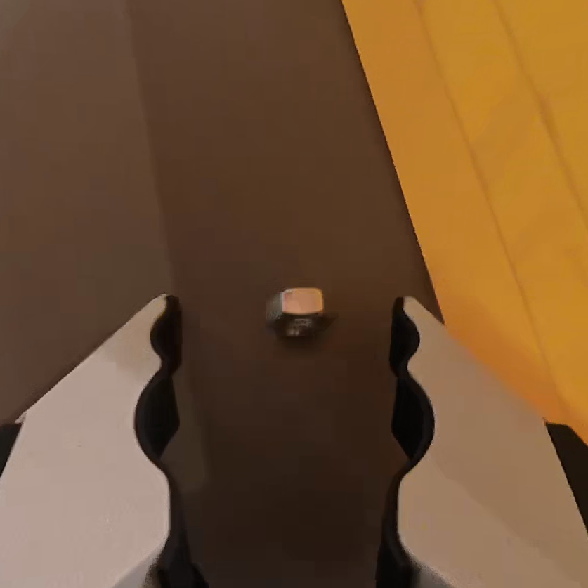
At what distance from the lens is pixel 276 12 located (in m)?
0.202

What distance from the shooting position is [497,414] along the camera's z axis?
0.093 m

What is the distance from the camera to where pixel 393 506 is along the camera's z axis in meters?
0.076

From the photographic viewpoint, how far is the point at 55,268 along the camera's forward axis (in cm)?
15.8

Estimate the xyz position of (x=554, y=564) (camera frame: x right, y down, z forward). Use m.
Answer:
(0.032, 0.034, 0.067)

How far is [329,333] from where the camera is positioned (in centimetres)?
15.7

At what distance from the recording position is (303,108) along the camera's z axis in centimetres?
18.7

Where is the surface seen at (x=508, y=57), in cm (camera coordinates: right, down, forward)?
(3.6, -3.9, 10.0)

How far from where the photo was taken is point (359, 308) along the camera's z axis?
161 mm

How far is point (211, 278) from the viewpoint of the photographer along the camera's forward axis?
6.32 inches

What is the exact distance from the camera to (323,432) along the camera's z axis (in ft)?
0.479
